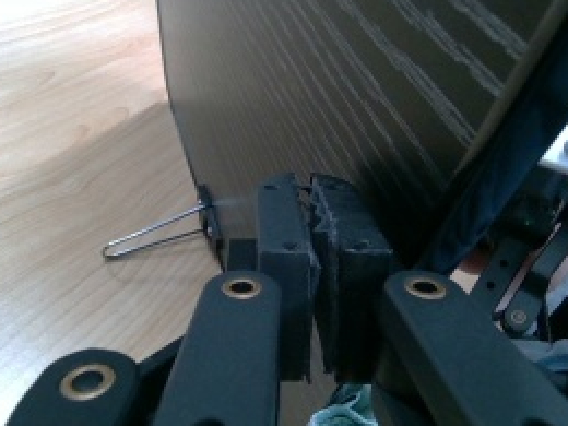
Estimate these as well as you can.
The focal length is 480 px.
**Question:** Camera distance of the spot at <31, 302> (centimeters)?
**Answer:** 24.8 cm or so.

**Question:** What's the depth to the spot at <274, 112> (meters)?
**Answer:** About 0.167 m from the camera.

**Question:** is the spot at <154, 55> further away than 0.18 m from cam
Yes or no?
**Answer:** Yes

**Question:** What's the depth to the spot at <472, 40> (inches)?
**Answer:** Somewhere near 2.6 in.

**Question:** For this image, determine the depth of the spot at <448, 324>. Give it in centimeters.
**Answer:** It's about 6.6 cm away.

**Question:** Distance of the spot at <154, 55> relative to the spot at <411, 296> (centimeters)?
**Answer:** Approximately 42.5 cm.

